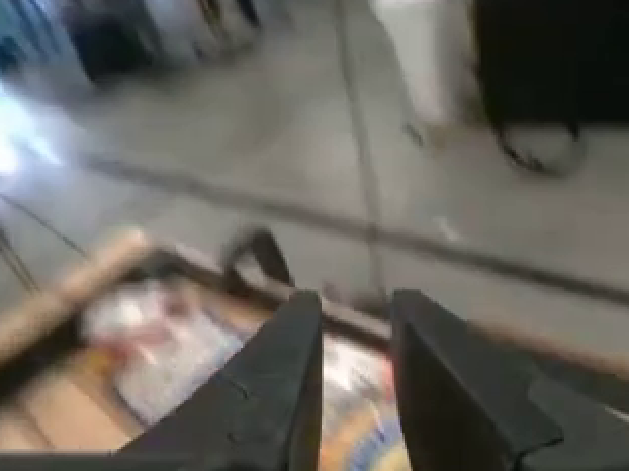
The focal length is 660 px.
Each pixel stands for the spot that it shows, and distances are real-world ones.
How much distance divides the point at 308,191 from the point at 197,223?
0.506 meters

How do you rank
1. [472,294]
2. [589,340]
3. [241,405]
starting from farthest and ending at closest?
[472,294] > [589,340] > [241,405]

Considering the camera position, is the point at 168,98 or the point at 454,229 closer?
the point at 454,229

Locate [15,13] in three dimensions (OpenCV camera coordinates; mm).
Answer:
(-2379, -1768, 5060)

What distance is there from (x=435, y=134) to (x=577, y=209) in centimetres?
88.5

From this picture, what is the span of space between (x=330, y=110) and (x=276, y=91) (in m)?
0.597

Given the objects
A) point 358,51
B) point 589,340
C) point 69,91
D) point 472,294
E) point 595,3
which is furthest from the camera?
point 69,91

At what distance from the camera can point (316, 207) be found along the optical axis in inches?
105.14

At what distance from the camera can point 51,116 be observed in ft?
16.258

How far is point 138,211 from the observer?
312.3cm

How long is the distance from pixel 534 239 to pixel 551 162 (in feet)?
1.512

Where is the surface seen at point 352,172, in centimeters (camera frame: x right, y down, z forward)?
(16.4, -27.3, 283.1)

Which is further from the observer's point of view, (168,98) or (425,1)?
(168,98)

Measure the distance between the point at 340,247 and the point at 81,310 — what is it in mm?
1638

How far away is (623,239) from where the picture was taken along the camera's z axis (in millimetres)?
1966

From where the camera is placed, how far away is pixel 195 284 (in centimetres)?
78.2

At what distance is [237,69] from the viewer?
4598mm

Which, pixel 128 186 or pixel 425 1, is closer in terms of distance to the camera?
pixel 425 1

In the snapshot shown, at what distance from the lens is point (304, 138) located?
3.298 m

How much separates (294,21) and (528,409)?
215.07 inches

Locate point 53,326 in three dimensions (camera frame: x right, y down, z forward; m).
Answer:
(-0.307, 0.106, 0.770)

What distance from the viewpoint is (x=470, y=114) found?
9.682ft

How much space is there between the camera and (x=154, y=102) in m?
4.535
